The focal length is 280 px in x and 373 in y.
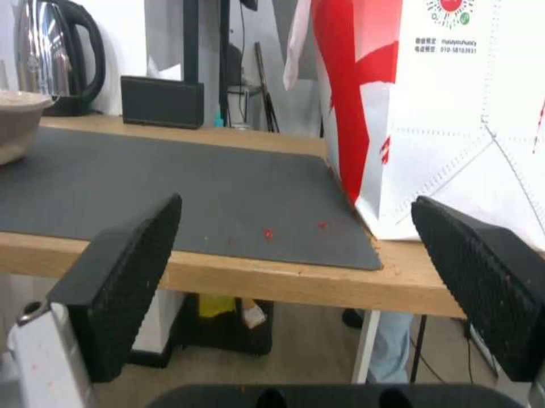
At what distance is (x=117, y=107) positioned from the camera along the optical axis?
0.857 m

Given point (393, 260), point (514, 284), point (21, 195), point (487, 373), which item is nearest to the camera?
point (514, 284)

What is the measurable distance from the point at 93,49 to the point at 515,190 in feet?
3.083

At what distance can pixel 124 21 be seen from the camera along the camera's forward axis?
792 millimetres

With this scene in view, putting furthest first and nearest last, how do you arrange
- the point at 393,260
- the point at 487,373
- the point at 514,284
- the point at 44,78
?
the point at 487,373, the point at 44,78, the point at 393,260, the point at 514,284

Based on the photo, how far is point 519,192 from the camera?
0.272 m

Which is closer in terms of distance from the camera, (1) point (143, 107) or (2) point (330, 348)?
(1) point (143, 107)

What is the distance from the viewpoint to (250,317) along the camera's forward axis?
1307 mm

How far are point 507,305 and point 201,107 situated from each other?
2.638 ft

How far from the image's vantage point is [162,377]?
1.073 m

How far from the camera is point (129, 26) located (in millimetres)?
795

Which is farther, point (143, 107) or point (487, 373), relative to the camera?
point (487, 373)

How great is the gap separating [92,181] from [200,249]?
0.225m

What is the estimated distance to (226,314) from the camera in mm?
1345

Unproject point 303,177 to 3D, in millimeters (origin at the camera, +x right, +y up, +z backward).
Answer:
(52, 32, -467)

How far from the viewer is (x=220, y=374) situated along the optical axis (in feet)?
3.693

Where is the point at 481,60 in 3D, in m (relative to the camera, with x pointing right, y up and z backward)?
(0.201, 0.103, -0.259)

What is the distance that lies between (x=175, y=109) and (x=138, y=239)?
73.8 cm

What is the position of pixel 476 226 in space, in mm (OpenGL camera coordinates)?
(66, -6, -87)

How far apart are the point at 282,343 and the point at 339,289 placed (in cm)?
116.7

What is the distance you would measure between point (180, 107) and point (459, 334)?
1673 mm

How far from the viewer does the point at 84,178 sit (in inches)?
14.68

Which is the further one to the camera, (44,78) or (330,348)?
(330,348)
